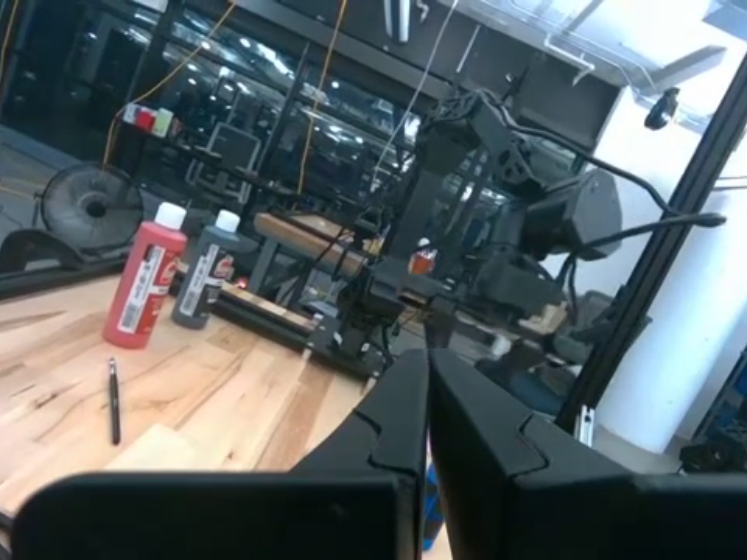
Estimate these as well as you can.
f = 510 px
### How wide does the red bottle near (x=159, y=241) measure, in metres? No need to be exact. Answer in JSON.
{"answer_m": 0.05}

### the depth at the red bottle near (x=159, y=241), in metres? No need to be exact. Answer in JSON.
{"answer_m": 0.54}

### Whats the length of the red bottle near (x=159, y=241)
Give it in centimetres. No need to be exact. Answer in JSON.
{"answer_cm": 17}

